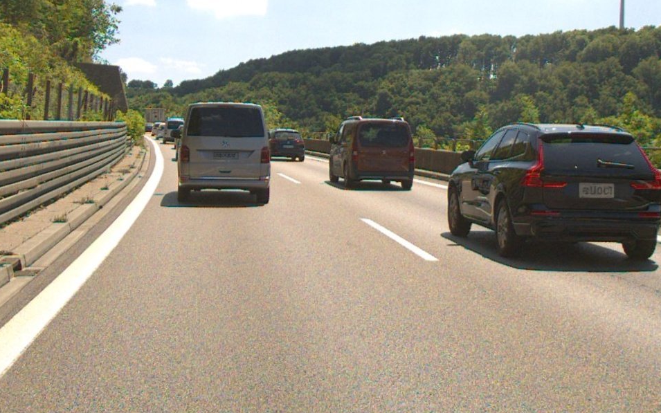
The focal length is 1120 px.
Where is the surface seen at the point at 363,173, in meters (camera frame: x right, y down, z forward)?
(0.84, -0.81, 28.75)

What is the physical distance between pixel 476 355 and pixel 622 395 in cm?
135

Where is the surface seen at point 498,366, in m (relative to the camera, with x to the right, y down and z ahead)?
(1.09, 0.98, 7.43)

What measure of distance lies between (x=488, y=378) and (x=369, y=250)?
285 inches

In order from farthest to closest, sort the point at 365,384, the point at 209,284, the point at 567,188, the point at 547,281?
the point at 567,188 → the point at 547,281 → the point at 209,284 → the point at 365,384

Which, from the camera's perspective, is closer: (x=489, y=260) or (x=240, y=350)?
(x=240, y=350)

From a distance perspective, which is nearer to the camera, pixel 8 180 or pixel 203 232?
pixel 8 180

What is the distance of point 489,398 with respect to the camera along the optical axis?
6658mm

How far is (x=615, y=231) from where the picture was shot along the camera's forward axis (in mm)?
12823

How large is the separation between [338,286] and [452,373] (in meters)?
3.96

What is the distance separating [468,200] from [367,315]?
7431mm

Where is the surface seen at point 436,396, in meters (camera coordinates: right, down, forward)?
(0.61, 1.04, 6.62)

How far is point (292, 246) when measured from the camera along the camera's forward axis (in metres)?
14.5

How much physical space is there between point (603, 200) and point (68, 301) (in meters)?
6.34

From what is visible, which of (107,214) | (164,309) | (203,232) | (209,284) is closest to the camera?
(164,309)

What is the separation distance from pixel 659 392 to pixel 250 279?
5389 mm

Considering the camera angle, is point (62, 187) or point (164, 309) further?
point (62, 187)

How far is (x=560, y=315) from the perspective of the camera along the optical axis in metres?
9.59

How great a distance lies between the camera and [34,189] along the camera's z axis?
660 inches

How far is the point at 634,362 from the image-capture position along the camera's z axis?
7.85m

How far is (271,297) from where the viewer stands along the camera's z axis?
1036 cm

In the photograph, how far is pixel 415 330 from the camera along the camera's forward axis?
8659mm

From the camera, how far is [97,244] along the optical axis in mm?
14424
